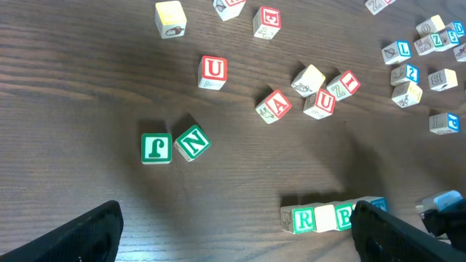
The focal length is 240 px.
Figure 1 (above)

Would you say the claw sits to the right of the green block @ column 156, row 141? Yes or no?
yes
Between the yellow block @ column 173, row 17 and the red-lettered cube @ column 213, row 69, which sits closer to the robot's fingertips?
red-lettered cube
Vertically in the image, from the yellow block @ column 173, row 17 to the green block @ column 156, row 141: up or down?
down
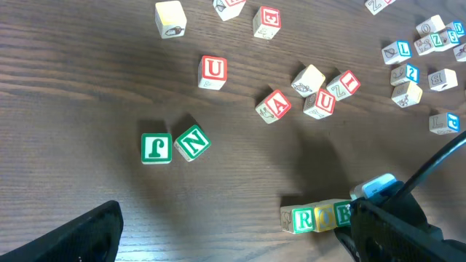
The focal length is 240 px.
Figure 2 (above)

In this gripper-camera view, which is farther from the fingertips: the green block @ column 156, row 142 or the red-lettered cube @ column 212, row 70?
red-lettered cube
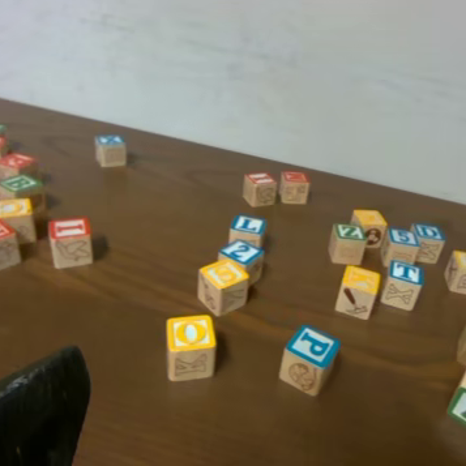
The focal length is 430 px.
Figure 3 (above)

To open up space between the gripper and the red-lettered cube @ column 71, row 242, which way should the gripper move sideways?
right
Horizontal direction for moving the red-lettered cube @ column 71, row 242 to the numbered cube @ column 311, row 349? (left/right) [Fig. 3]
right
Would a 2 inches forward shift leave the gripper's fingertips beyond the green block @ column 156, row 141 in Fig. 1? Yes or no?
no
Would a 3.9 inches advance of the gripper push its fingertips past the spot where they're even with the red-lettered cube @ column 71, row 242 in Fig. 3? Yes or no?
no
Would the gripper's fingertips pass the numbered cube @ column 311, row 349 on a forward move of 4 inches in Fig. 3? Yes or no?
no
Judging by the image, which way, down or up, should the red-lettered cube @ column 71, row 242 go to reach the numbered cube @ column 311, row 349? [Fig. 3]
down
